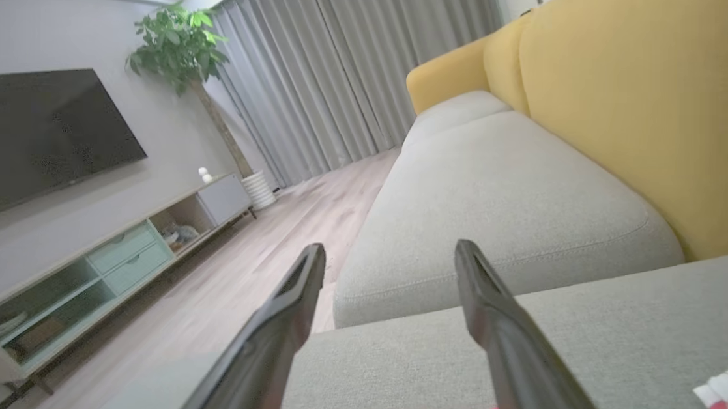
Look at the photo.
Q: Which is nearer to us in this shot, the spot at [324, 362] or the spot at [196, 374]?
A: the spot at [324, 362]
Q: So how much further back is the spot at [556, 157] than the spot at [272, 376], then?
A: 23.6 in
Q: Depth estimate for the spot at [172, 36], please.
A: 108.7 in
